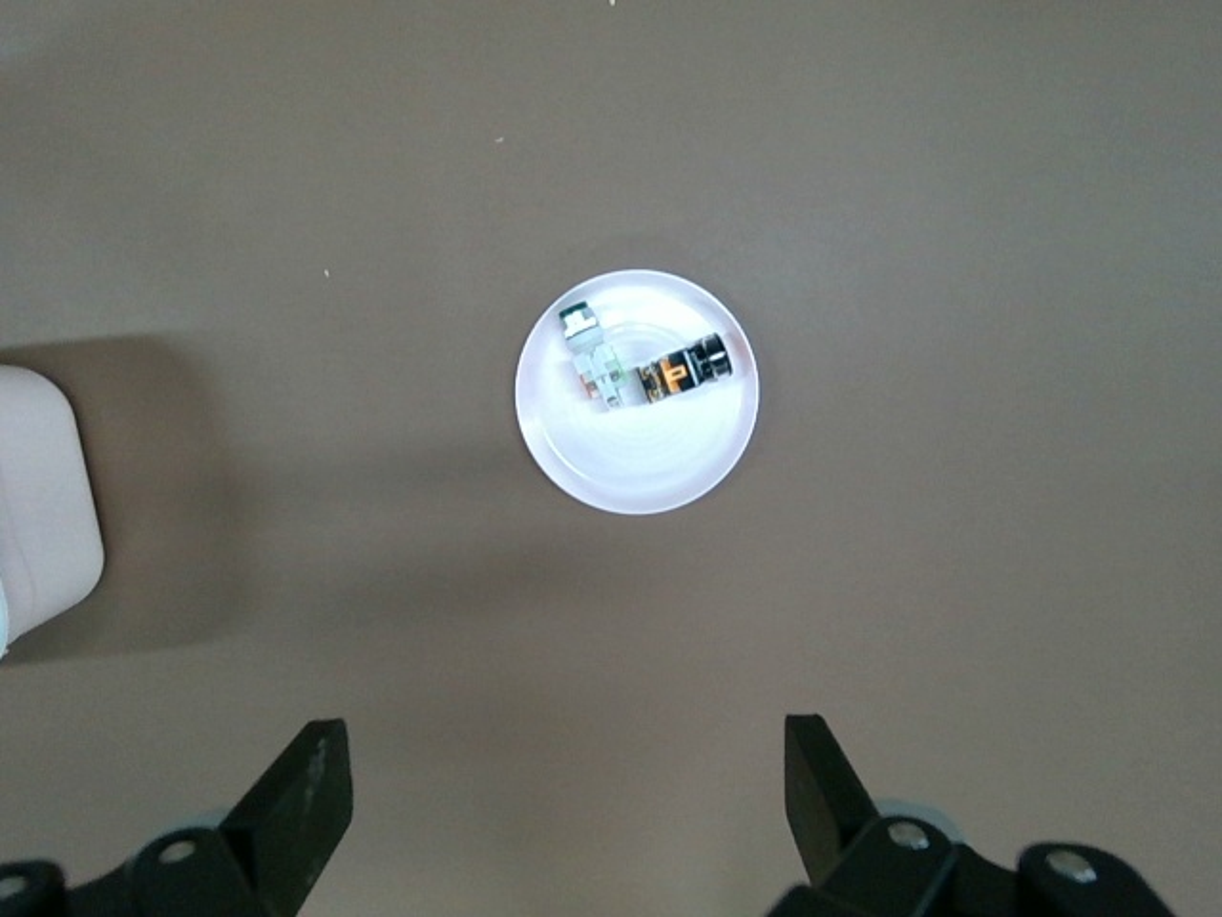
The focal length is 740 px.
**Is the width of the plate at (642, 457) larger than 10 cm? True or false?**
true

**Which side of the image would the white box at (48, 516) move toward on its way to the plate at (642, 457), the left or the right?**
right

